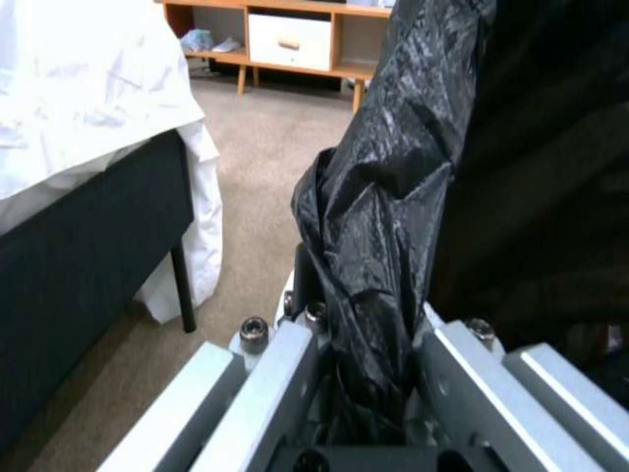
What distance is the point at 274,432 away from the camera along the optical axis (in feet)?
0.227

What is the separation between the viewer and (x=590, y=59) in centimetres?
14.6

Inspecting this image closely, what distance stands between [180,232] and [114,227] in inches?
6.00

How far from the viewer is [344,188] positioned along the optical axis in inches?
3.96

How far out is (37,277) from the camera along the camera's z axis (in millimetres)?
339

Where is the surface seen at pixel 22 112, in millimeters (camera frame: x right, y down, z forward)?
(-273, -84, 294)

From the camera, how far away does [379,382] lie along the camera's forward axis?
0.090 metres

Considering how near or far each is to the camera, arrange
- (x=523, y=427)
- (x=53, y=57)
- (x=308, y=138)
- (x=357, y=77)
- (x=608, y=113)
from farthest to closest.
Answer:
1. (x=357, y=77)
2. (x=308, y=138)
3. (x=53, y=57)
4. (x=608, y=113)
5. (x=523, y=427)

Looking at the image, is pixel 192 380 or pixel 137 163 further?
pixel 137 163

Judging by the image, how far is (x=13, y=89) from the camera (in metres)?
0.288

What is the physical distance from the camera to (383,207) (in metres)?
0.097

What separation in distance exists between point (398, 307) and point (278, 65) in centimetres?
185.9

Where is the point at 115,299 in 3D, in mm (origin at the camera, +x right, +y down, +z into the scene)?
(-283, 70, 447)

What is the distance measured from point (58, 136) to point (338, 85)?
192.5 cm

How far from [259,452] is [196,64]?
2607 mm

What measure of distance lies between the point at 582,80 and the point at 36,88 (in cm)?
43.1

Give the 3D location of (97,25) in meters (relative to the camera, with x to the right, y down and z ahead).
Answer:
(-0.256, -0.182, 0.370)

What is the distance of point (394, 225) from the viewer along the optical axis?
0.096 metres

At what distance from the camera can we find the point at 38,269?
341 mm

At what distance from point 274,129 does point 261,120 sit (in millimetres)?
119

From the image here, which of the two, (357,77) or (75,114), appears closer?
(75,114)

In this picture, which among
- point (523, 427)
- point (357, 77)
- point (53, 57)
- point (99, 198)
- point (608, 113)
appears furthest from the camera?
point (357, 77)

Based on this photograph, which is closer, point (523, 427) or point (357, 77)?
point (523, 427)
